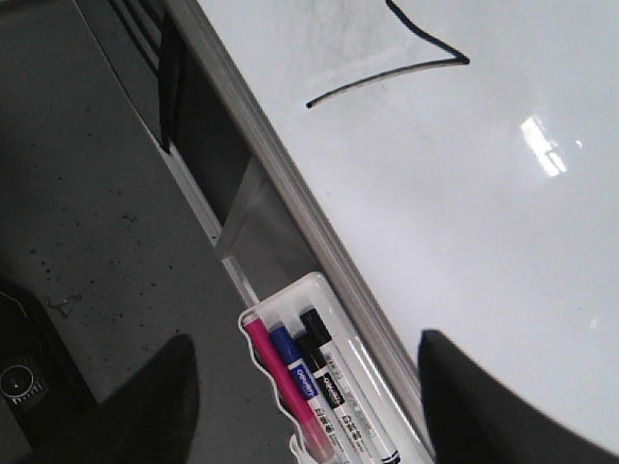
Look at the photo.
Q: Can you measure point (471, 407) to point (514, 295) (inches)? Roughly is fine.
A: It comes to 8 in.
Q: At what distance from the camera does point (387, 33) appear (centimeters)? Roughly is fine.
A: It's about 27 cm away.
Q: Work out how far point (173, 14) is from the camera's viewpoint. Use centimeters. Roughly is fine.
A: 33 cm, roughly.
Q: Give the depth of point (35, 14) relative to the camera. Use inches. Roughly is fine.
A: I'd estimate 46 in.
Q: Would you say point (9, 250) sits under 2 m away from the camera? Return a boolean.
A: True
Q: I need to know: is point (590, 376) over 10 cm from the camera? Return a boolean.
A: True
